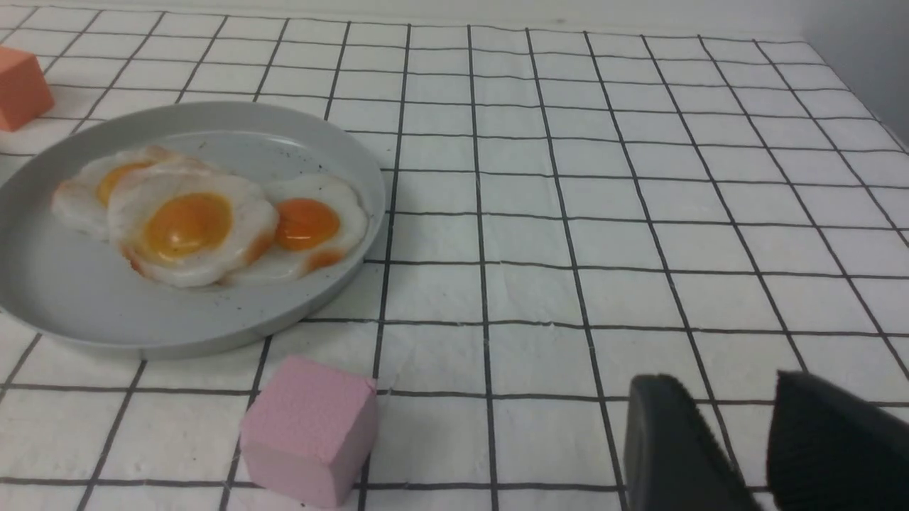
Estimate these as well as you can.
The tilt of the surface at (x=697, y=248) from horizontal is 0°.
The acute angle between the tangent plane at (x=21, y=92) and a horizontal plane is 89°.
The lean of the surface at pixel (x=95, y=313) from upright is 87°.
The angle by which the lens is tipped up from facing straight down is 47°.
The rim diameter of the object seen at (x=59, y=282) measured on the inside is 0.180 m.
